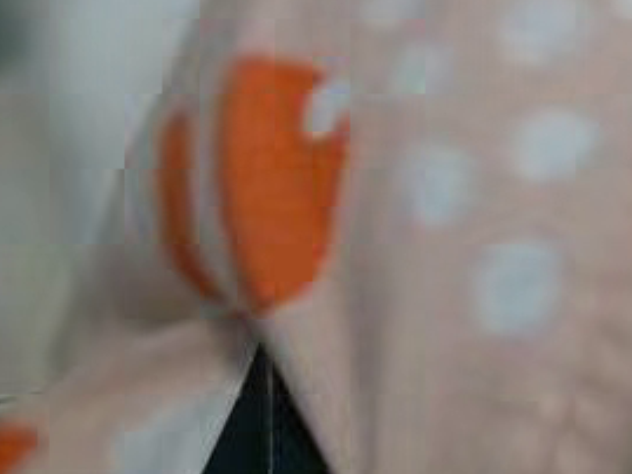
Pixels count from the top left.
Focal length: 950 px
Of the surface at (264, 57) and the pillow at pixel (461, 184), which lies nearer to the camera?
The pillow at pixel (461, 184)
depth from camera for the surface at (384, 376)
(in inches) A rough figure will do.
3 inches
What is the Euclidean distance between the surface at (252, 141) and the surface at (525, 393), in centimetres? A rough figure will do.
4 centimetres
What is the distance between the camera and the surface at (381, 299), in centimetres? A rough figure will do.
7 centimetres
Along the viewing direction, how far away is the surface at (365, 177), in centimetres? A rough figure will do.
8 centimetres
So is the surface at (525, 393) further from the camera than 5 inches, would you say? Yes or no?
No
